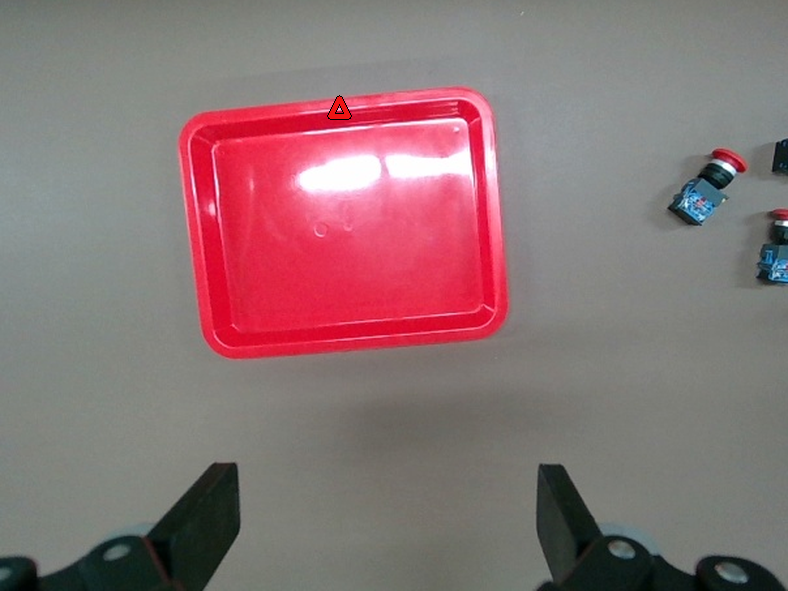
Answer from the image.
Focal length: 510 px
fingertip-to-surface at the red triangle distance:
43.1 centimetres.
